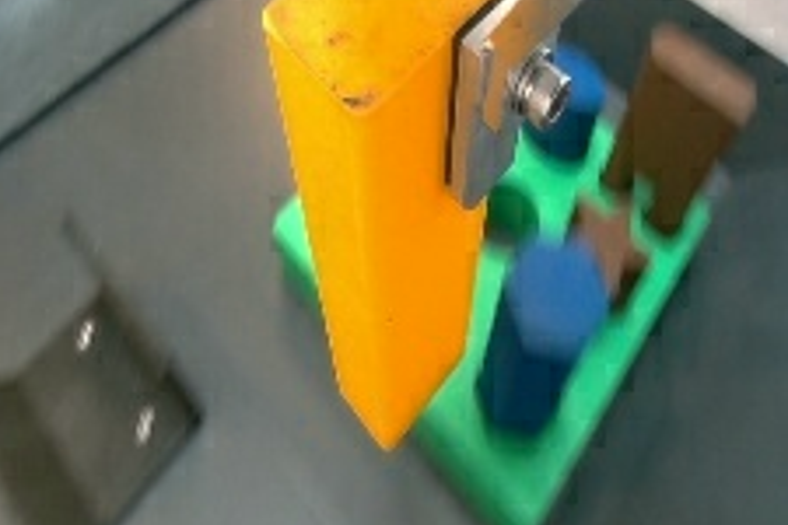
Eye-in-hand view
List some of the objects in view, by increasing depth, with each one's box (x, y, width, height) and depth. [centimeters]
- brown star peg: [571, 200, 77, 108]; 32.2 cm
- brown star peg: [602, 24, 154, 210]; 32.5 cm

